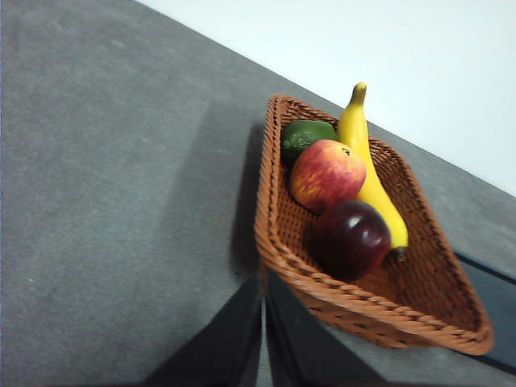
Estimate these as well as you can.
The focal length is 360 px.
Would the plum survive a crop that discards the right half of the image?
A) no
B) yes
A)

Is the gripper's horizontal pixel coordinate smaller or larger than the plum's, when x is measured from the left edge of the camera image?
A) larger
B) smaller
B)

